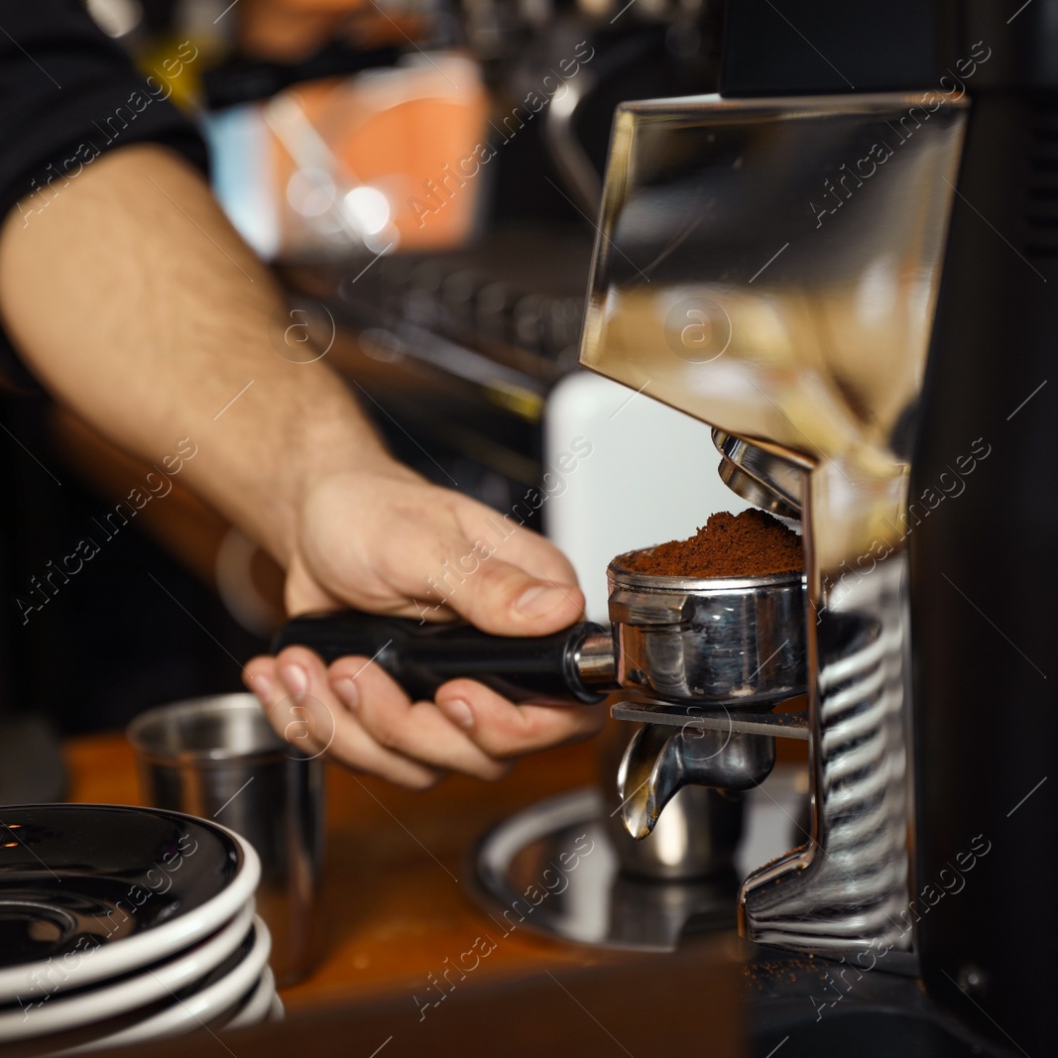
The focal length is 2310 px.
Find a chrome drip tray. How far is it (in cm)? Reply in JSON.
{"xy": [594, 883], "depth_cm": 85.1}
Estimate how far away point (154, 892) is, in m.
0.648
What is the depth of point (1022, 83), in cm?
63.8
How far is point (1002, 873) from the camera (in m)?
0.673
